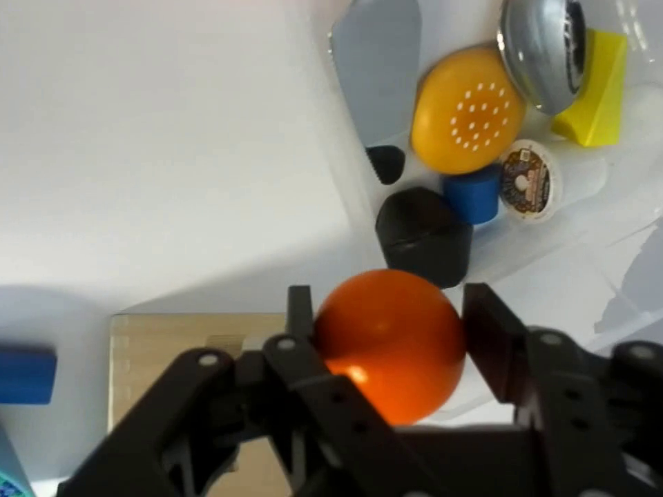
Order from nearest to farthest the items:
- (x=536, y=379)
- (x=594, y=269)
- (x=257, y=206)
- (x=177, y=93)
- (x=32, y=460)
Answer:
(x=536, y=379) → (x=177, y=93) → (x=257, y=206) → (x=32, y=460) → (x=594, y=269)

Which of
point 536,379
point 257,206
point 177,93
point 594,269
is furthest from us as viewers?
point 594,269

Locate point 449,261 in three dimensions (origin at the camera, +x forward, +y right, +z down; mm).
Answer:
(324, 74, 8)

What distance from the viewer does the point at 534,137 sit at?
328 mm

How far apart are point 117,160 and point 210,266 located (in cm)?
8.8

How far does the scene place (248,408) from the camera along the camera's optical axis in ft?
0.378

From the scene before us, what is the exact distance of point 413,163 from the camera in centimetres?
31.4

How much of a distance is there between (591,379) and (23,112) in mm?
245

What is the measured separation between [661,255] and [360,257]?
304 millimetres

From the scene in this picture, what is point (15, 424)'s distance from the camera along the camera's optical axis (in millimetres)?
327

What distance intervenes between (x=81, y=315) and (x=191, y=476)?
23.5 cm

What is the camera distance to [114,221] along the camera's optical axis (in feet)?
0.891

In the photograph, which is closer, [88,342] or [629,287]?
[88,342]

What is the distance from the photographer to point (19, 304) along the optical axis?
0.278 meters

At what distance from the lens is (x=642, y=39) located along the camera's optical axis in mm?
332

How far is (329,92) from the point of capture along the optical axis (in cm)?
27.6

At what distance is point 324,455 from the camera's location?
0.283ft

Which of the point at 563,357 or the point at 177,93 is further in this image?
the point at 177,93

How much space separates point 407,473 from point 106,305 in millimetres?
269

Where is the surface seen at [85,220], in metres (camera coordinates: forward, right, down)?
(0.265, -0.132, -0.015)

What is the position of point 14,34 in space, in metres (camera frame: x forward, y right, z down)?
(0.208, -0.135, -0.091)

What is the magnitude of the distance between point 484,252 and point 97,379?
29.0cm

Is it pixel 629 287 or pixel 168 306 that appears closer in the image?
pixel 168 306
